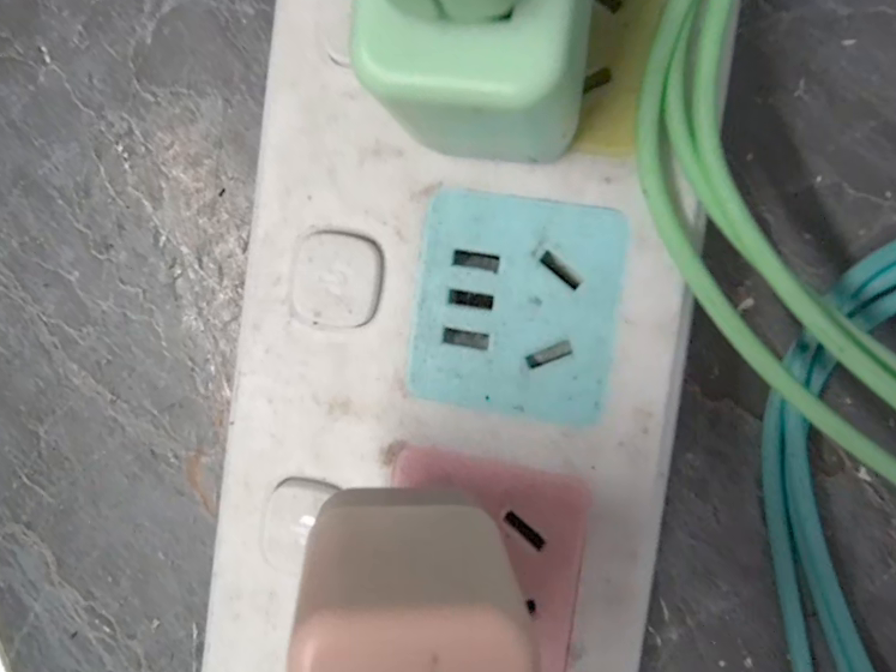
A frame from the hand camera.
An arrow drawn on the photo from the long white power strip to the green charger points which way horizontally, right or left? right
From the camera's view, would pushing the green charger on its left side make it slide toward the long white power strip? no
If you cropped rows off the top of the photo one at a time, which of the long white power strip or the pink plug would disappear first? the long white power strip
